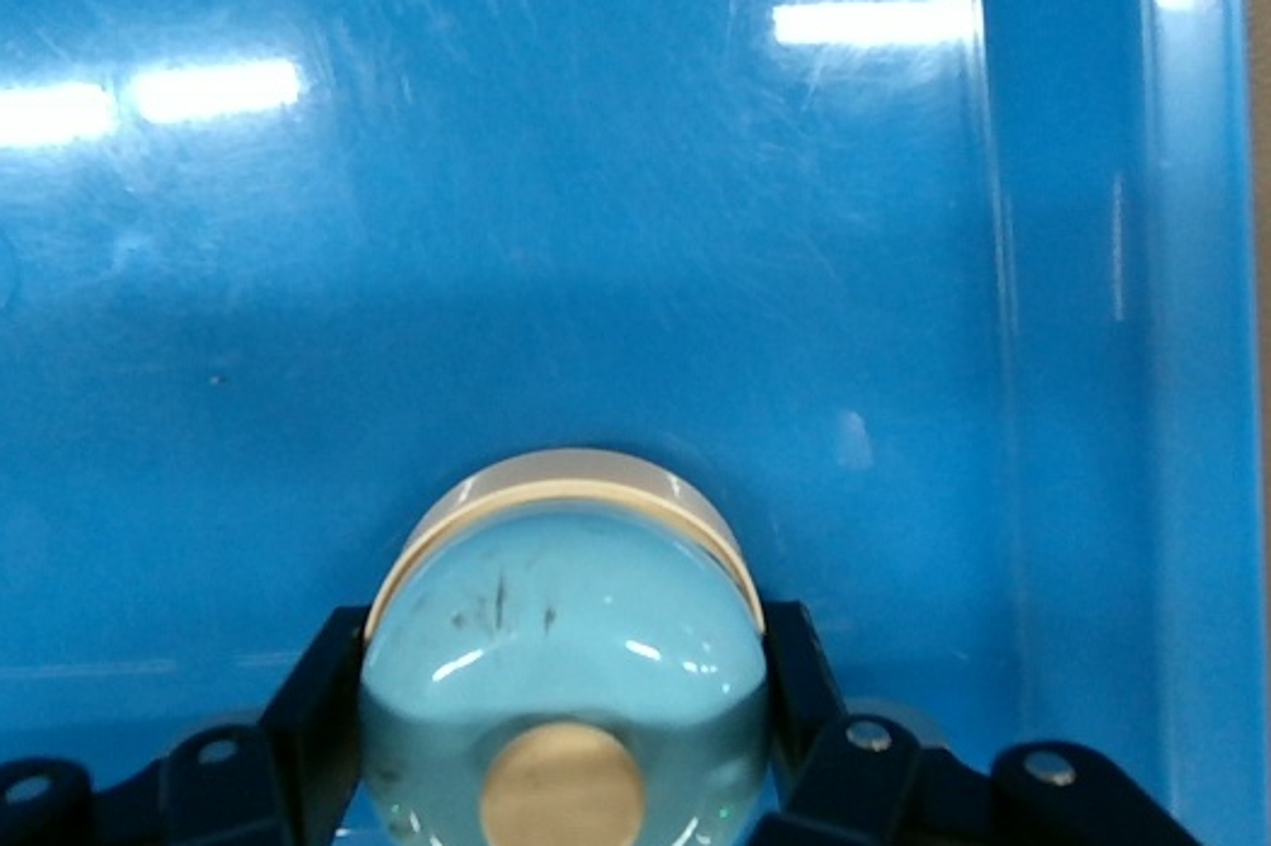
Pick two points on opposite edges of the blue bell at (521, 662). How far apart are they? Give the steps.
Actual size ≈ 5.5 cm
Opposite edges: (363, 662), (767, 662)
Size in pixels = 767 − 363 = 404 px
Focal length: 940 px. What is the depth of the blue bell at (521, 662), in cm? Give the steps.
Depth = focal length × actual size / size in pixels = 940 × 5.5 / 404 = 12.8 cm
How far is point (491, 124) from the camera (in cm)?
15.4
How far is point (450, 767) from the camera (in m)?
0.117
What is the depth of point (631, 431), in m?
0.160
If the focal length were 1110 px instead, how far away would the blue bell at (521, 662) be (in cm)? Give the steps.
Depth = focal length × actual size / size in pixels = 1110 × 5.5 / 404 = 15.1 cm
